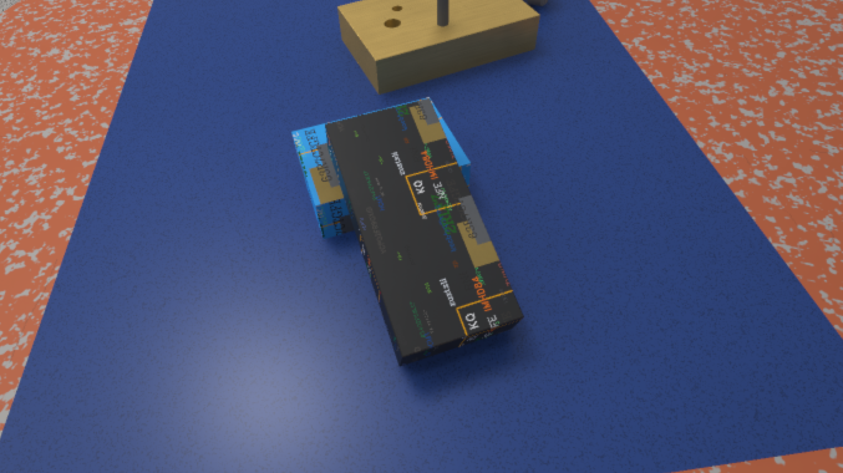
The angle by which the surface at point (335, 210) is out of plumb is 0 degrees.
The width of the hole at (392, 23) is 1.4 cm.
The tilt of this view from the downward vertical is 39 degrees.
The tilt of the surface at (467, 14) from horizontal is 0 degrees.
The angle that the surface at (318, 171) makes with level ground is 0 degrees.
